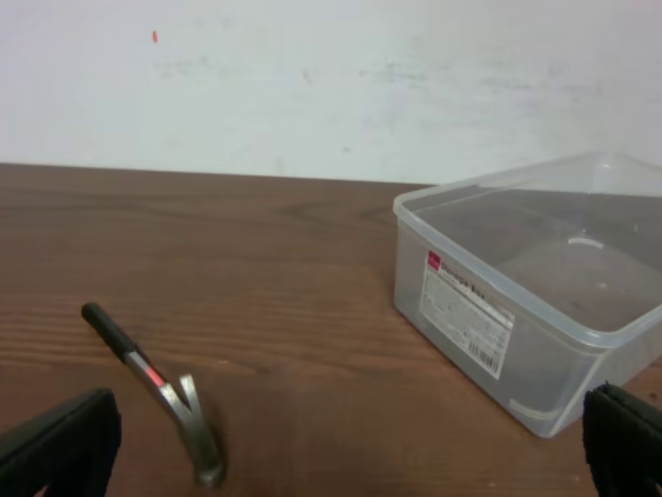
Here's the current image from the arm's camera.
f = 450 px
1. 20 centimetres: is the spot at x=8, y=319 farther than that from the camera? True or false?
True.
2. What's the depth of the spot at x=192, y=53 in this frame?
52.2 centimetres.
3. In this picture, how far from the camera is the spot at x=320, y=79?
52.9 centimetres.
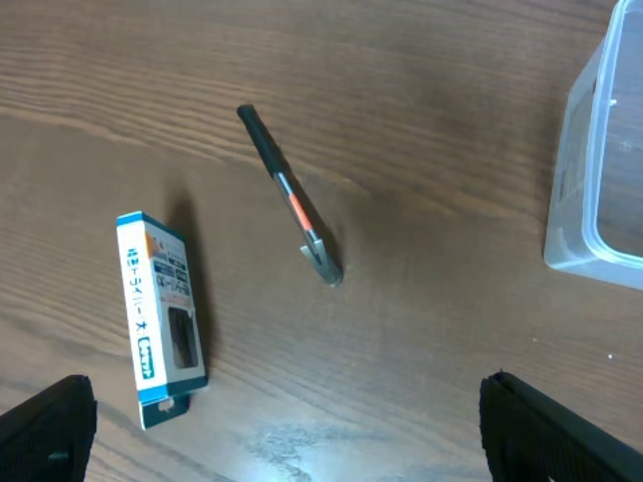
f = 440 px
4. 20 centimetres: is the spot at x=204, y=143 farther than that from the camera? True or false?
True.
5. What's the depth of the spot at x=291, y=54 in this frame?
41.8 centimetres.
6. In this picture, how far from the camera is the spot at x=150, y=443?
34.7 centimetres.
